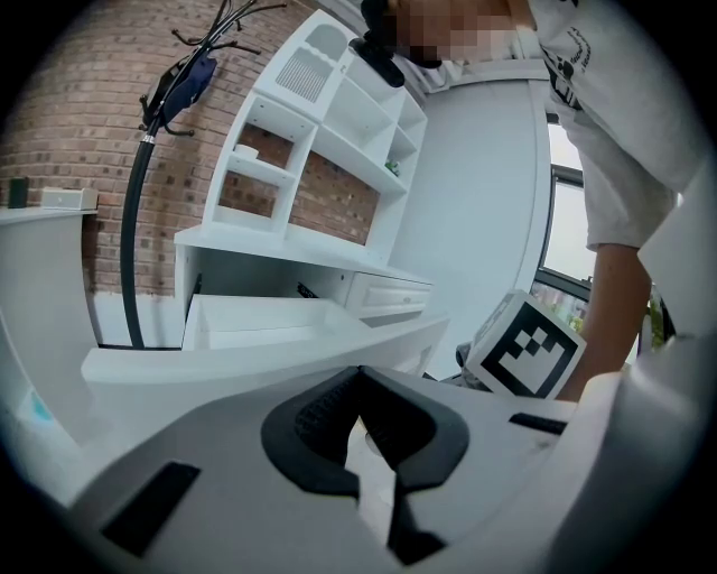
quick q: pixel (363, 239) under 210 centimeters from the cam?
yes

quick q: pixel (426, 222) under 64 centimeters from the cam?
no

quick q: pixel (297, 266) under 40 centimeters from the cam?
no

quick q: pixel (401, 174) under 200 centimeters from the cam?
yes

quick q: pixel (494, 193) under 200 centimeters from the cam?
yes

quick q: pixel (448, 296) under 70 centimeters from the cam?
no

